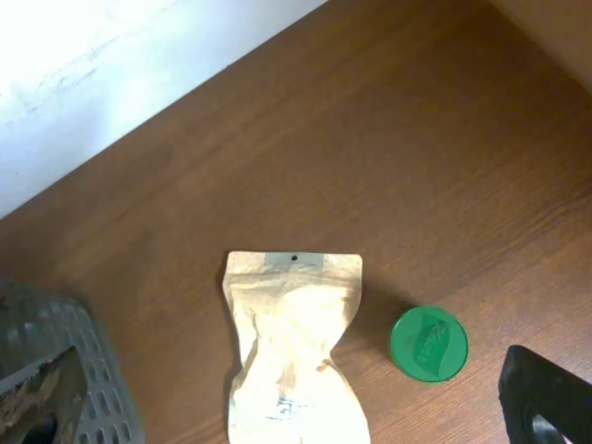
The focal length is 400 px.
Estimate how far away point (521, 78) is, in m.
0.488
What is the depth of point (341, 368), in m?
0.432
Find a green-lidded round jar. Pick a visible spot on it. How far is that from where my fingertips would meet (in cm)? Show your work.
Where the fingertips would meet: at (295, 367), depth ≈ 9.5 cm
Green-lidded round jar: at (429, 343), depth ≈ 34.7 cm
Forward = object depth − fingertip depth = 34.7 − 9.5 = 25.2 cm
Right of the fingertips ≈ 11.6 cm
Down from the fingertips ≈ 7.2 cm
Distance = √(forward² + right² + down²) = √(25.2² + 11.6² + 7.2²) = 28.7 cm
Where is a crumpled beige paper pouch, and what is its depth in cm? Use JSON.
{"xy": [294, 345], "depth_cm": 40.8}
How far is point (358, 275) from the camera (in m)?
0.454
